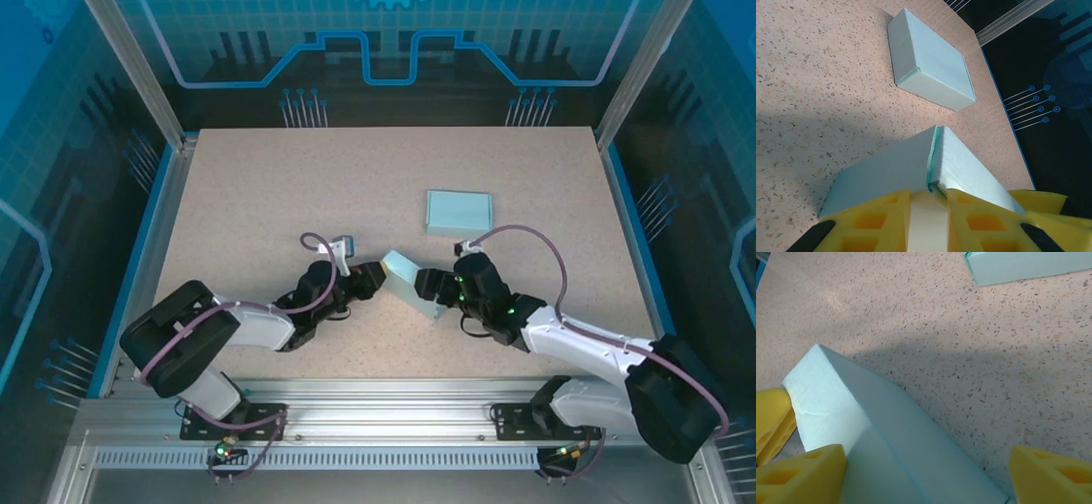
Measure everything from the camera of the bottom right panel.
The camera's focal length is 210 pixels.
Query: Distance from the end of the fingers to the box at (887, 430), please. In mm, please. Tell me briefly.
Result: The gap from the gripper tips to the box at (887, 430) is around 23 millimetres.
